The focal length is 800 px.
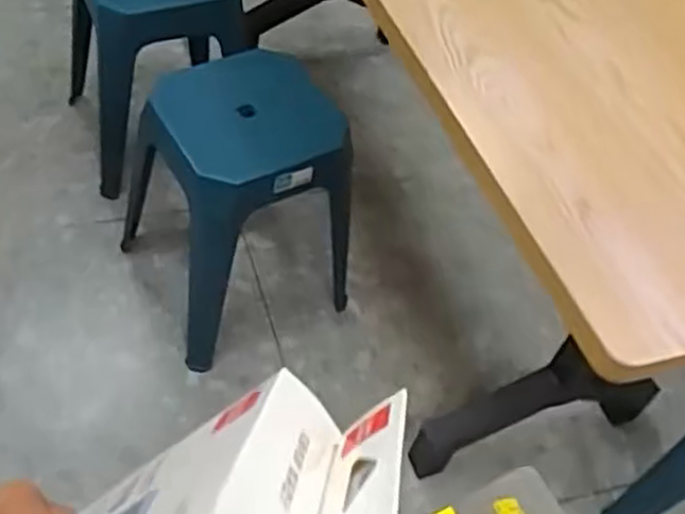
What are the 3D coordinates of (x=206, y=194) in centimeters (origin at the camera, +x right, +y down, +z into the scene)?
(-21.9, -10.0, 127.0)

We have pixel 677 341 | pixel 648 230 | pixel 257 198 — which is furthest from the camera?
pixel 257 198

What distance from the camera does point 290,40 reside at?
2329 millimetres

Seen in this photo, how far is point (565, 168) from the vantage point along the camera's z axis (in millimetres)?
1012

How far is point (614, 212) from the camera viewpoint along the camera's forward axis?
98.9 centimetres

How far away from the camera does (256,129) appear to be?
1.350 meters

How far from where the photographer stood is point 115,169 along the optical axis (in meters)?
1.721

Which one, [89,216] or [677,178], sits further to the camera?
[89,216]

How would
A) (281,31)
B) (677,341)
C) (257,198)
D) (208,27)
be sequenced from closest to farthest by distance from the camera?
(677,341)
(257,198)
(208,27)
(281,31)

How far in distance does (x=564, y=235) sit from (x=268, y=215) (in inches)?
33.96

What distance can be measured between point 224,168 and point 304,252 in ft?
1.832

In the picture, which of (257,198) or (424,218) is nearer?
(257,198)

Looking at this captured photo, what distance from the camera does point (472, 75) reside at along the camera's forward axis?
1.021m

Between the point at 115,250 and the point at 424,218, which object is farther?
the point at 424,218

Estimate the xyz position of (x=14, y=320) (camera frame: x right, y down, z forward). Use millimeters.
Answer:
(-622, 120, 1463)

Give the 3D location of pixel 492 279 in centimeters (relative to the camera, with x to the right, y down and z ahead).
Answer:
(30.1, 4.5, 169.4)

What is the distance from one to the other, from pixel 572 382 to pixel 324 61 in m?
1.101

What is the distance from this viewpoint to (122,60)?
1.587 meters

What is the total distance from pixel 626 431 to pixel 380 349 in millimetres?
505

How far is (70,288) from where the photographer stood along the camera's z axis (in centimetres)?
149.7

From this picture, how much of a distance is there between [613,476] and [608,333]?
0.866 metres

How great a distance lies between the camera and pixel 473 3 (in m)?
1.495

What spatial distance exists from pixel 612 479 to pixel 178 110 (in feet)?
3.454
